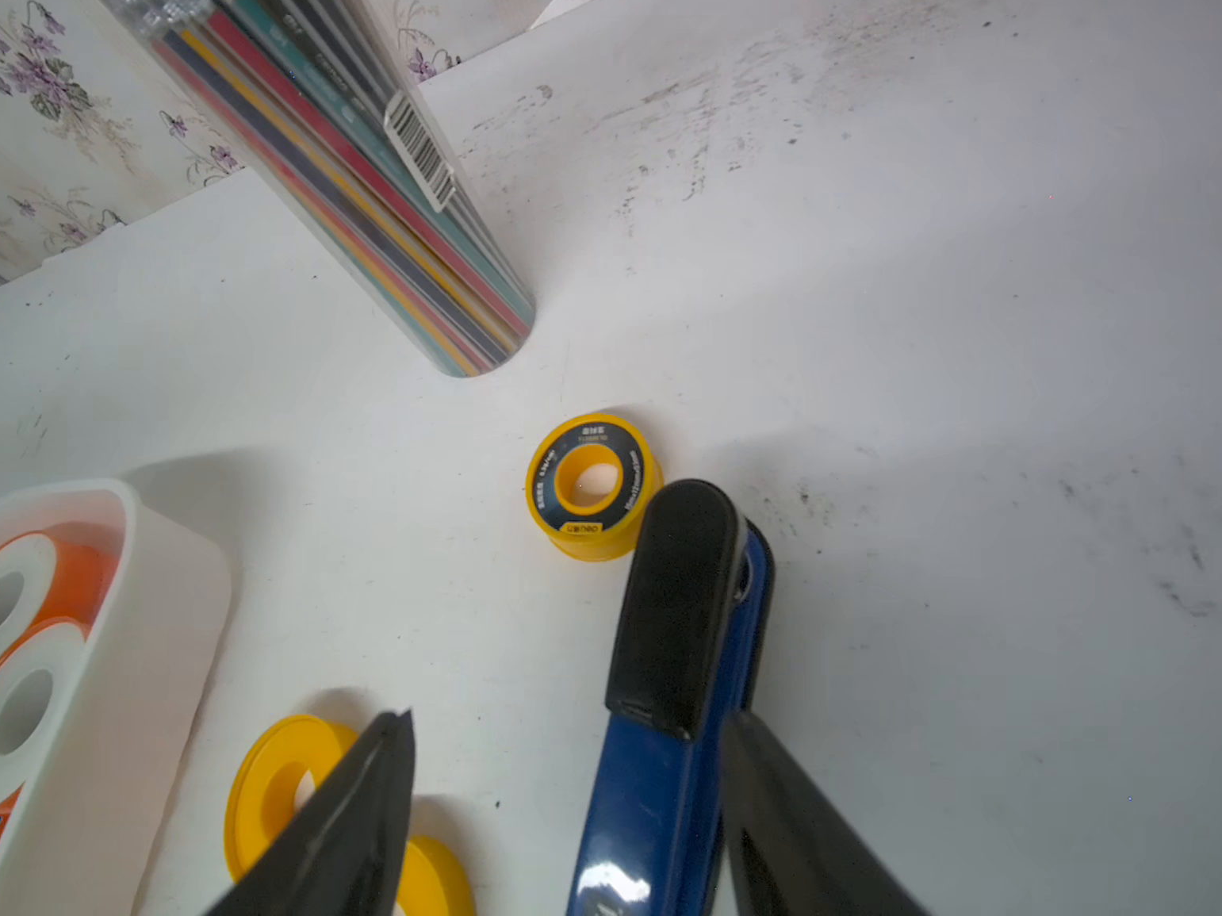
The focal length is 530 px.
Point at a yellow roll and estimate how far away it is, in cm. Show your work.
Pixel: (594, 471)
Opposite edges: (562, 549), (621, 418)
Size in the image = √((621 − 562)² + (549 − 418)²) = 144 px
Actual size ≈ 5.6 cm
Depth = focal length × actual size / size in the image = 530 × 5.6 / 144 = 20.6 cm
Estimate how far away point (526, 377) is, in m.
0.275
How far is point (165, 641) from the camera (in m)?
0.236
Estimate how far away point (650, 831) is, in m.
0.133
